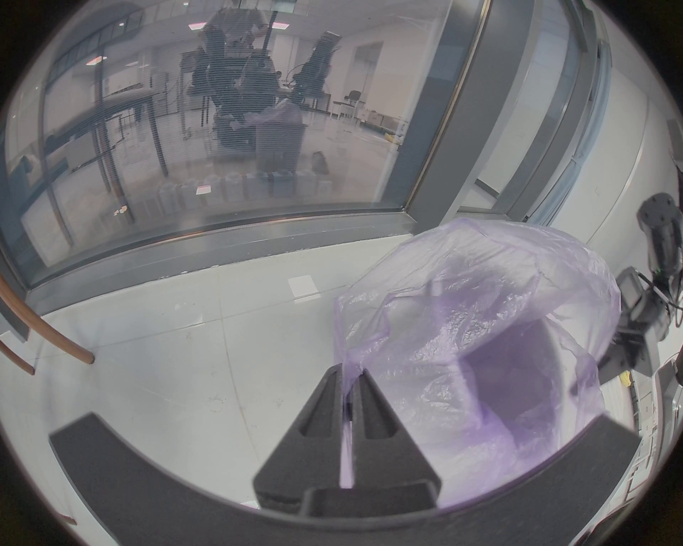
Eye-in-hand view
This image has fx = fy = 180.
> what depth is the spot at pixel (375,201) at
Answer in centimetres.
59.6 cm
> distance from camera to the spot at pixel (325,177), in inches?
18.3 in
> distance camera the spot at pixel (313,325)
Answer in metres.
0.363 m
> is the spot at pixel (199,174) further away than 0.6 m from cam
No
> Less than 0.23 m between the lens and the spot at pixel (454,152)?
No
